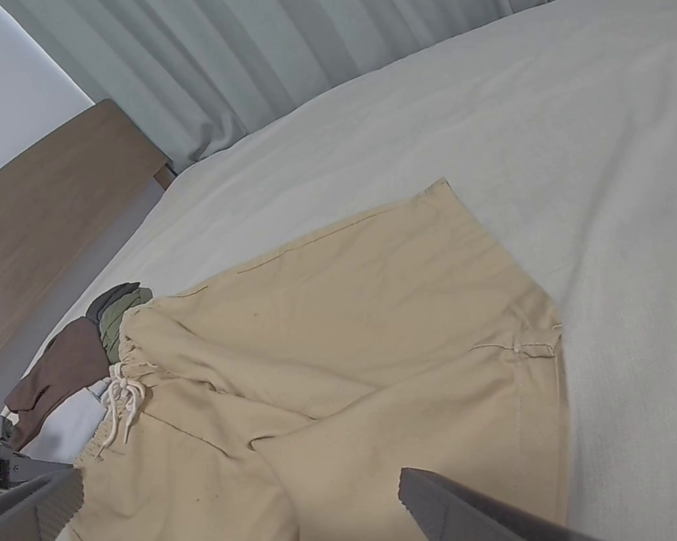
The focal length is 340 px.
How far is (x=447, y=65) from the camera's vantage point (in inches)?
28.32

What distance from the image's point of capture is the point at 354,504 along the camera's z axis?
0.160 meters

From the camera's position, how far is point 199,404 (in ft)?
0.955

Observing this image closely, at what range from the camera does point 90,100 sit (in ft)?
3.645

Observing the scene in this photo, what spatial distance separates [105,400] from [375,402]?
0.367 metres

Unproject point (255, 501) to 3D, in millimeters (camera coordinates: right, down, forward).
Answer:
(-48, 156, 195)

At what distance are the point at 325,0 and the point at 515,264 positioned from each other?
104.2cm

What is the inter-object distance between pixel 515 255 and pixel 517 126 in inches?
9.20

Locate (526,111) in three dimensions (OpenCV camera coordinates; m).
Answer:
(0.253, -0.205, 0.420)

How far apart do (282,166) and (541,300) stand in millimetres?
614

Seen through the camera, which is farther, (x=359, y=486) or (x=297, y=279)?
(x=297, y=279)

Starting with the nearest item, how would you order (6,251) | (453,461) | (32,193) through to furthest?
(453,461), (6,251), (32,193)

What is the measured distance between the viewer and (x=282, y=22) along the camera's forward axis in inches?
38.30

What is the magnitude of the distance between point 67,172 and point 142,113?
39.4 cm

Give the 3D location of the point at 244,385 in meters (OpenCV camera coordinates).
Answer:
(-0.068, 0.086, 0.238)

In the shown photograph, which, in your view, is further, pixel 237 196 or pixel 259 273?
pixel 237 196

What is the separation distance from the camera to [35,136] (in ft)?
2.915

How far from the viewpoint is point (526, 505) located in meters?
0.135

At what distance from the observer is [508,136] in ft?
1.301

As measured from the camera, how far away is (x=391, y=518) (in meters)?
0.158

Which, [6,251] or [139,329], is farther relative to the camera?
[6,251]

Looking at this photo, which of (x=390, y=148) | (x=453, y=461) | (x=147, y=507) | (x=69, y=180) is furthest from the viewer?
(x=69, y=180)

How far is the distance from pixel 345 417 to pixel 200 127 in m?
1.331
